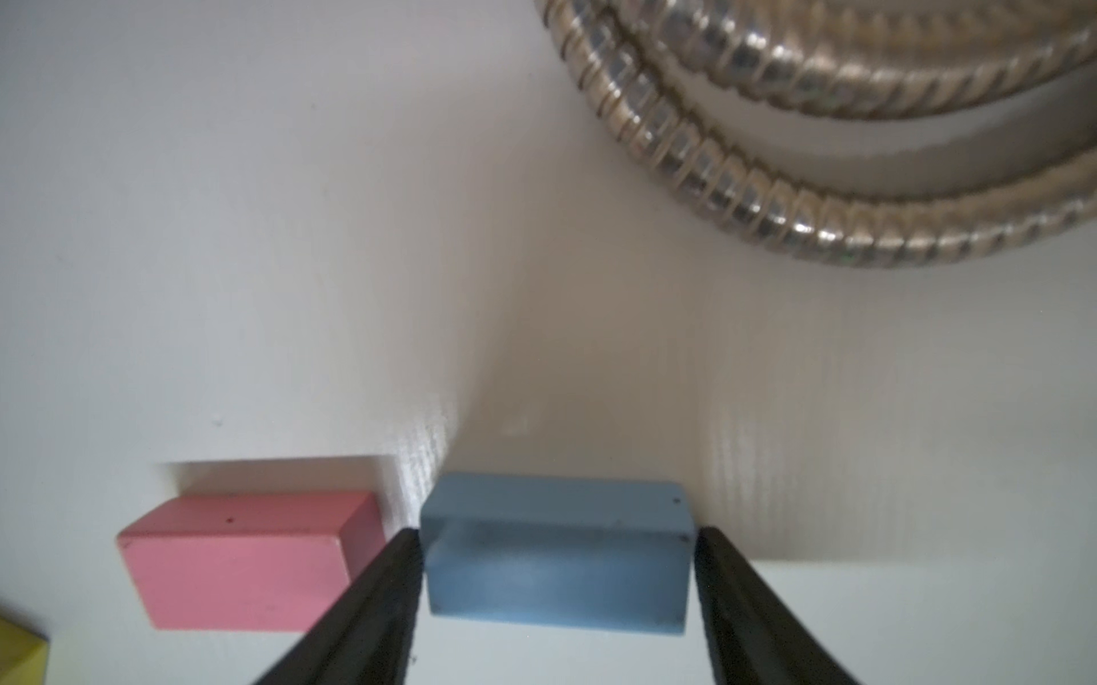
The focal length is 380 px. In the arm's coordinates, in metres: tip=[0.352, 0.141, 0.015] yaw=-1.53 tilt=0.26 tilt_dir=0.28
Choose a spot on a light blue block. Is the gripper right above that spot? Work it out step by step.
Light blue block: at (557, 569)
Where the gripper would land: (551, 558)
Error right in the image ≈ 0.002 m
Error up in the image ≈ 0.005 m, ignoring height (the point only appears below the landing spot because of the viewpoint)
Image right, in the arm's axes = (cos(yaw), sin(yaw)) = (cos(-1.53), sin(-1.53)) = (0.041, -0.999)
Image up, in the arm's axes = (-sin(yaw), cos(yaw)) = (0.999, 0.041)
Move = error right × image right + error up × image up = 0.002 × (0.041, -0.999) + 0.005 × (0.999, 0.041) = (0.005, -0.002) m
Target = tip + move = (0.352, 0.141) + (0.005, -0.002) = (0.357, 0.139) m
Length of the move = √(0.005² + (-0.002)²) = 0.005 m
Lined up (within 0.02 m)? 0.005 < 0.02, so yes
